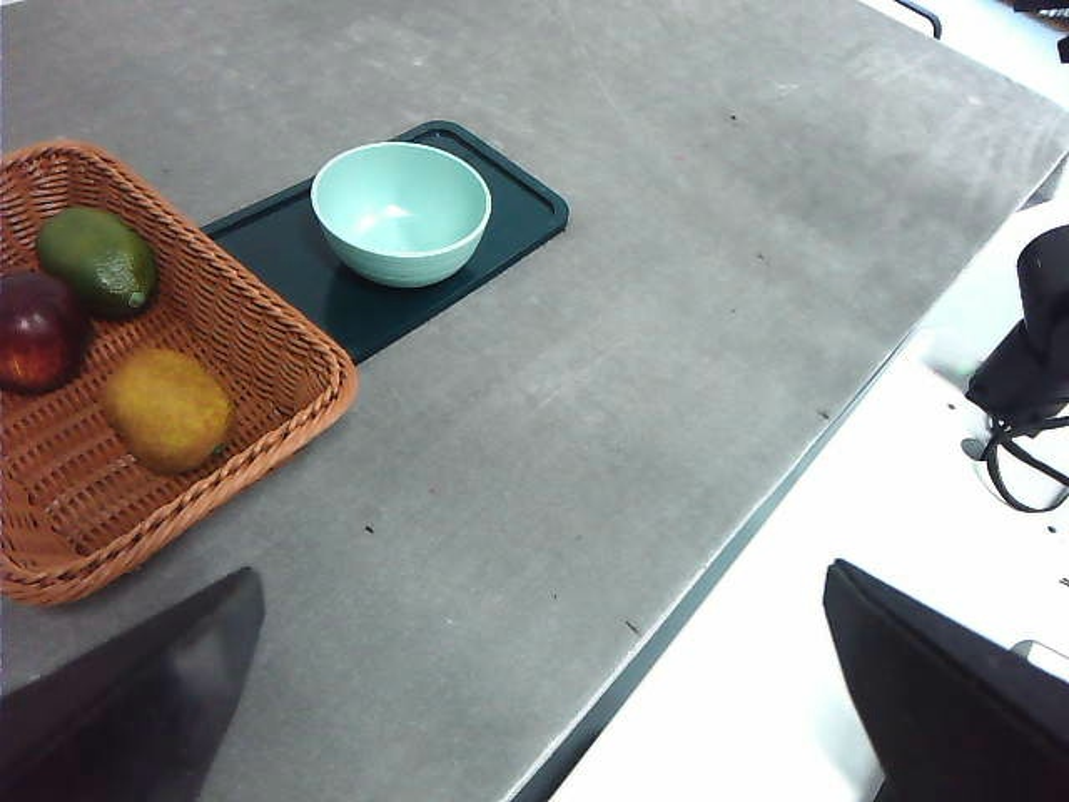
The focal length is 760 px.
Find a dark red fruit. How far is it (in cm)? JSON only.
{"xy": [37, 328], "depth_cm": 41.2}
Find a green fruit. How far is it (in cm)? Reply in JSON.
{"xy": [97, 256], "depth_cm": 44.7}
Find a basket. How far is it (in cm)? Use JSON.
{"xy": [318, 370], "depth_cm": 42.6}
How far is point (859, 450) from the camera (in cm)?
51.9
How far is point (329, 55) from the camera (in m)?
0.712
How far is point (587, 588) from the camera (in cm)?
43.0
